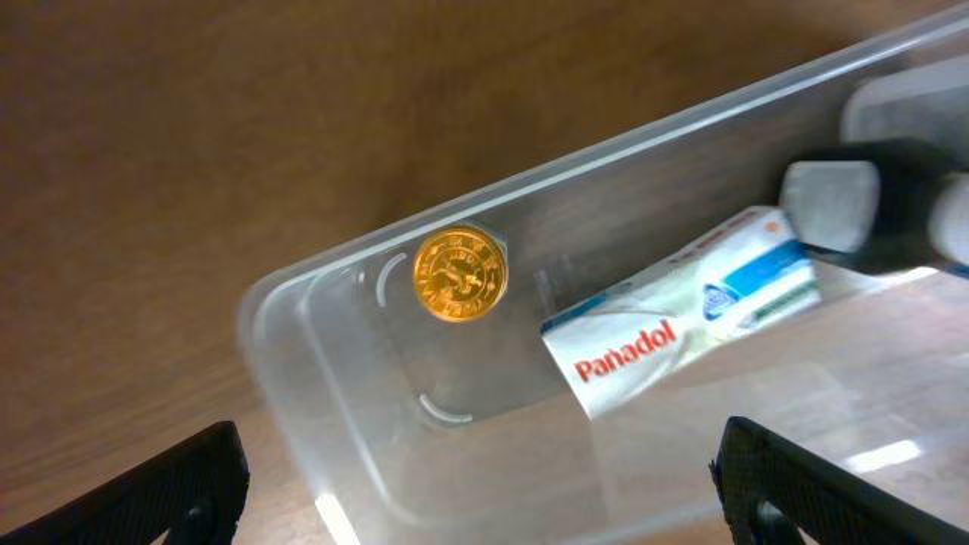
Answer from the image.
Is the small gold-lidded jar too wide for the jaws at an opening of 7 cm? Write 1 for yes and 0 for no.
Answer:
0
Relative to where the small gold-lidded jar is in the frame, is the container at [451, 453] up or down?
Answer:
down
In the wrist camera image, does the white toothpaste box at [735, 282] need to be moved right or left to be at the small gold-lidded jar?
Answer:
left
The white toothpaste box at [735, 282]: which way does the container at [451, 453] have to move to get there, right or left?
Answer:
right
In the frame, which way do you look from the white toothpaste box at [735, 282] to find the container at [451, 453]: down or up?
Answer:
down
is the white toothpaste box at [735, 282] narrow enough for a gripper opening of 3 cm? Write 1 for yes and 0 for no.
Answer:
0
